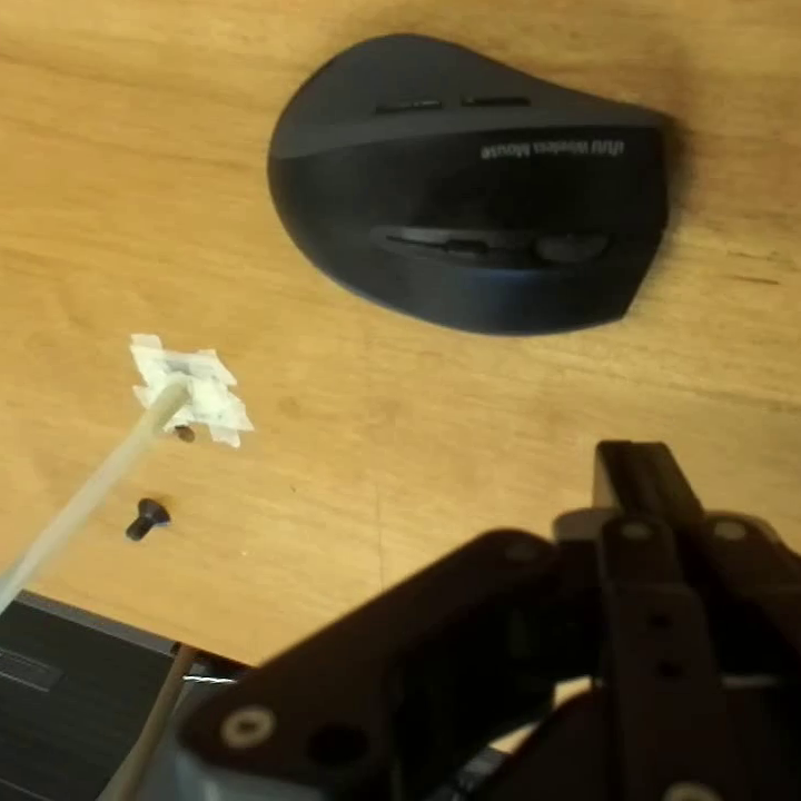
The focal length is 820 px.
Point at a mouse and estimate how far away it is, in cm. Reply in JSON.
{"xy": [478, 190], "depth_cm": 17.4}
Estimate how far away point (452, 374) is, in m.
0.259
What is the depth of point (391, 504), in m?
0.307
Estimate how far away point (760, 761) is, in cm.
8.3
